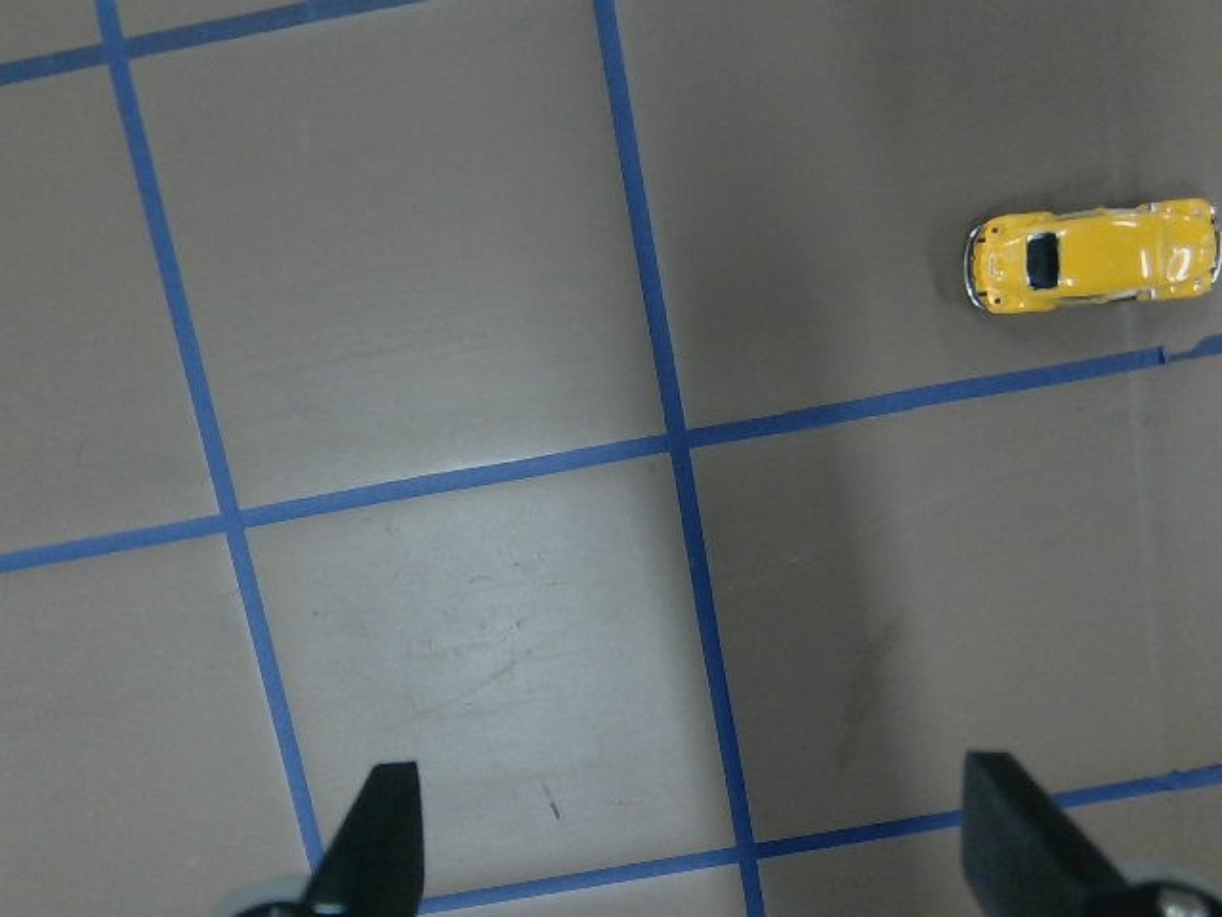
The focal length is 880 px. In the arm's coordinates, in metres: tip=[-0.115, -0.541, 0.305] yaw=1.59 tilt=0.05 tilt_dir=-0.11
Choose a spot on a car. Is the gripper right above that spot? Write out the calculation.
Car: at (1028, 262)
Where the gripper would land: (643, 481)
Offset right in the image ≈ 0.185 m
Offset up in the image ≈ 0.109 m
Image right, in the arm's axes = (cos(yaw), sin(yaw)) = (cos(1.59), sin(1.59)) = (-0.019, 1.000)
Image up, in the arm's axes = (-sin(yaw), cos(yaw)) = (-1.000, -0.019)
Move = offset right · image right + offset up · image up = 0.185 · (-0.019, 1.000) + 0.109 · (-1.000, -0.019) = (-0.113, 0.183) m
Target = tip + move = (-0.115, -0.541) + (-0.113, 0.183) = (-0.228, -0.358) m
Length of the move = √((-0.113)² + 0.183²) = 0.215 m
Lined up (within 0.02 m)? 0.215 ≥ 0.02, so no
